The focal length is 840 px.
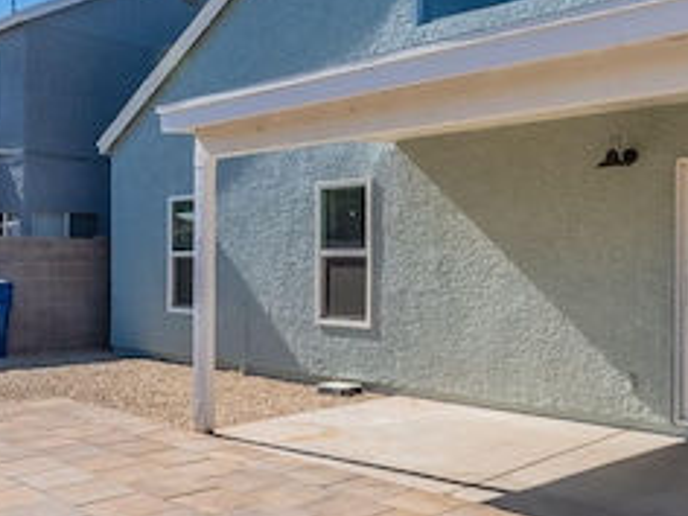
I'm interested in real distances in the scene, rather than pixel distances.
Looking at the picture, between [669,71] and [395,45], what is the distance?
198 inches

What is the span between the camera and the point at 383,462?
6.50 meters

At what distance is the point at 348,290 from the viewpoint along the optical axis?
9.92m

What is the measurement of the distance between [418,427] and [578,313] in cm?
180

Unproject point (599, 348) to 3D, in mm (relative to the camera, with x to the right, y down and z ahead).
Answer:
(2304, 815, 7607)

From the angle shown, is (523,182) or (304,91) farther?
(523,182)

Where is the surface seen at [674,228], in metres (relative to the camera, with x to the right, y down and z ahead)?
(2.82, -0.25, 7.16)

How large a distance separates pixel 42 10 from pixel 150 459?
11.3 metres

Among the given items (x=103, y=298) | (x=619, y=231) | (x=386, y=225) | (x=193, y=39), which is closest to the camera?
(x=619, y=231)

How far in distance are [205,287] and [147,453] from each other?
159 cm

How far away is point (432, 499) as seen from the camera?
5.47m

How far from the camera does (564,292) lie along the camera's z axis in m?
7.84

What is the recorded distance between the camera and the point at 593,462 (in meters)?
6.41

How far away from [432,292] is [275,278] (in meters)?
2.54

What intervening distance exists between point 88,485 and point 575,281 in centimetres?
455

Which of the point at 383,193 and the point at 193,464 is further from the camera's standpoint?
the point at 383,193

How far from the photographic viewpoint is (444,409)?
8.52 m

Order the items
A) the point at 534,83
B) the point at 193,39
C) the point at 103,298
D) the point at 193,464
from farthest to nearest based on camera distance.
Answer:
the point at 103,298 → the point at 193,39 → the point at 193,464 → the point at 534,83

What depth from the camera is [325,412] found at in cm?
850

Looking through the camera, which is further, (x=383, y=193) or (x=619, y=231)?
(x=383, y=193)

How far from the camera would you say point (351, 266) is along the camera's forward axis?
986 cm

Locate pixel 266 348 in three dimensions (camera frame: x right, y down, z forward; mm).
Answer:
(-995, 1161, 10875)

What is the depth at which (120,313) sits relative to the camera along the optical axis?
1348 cm
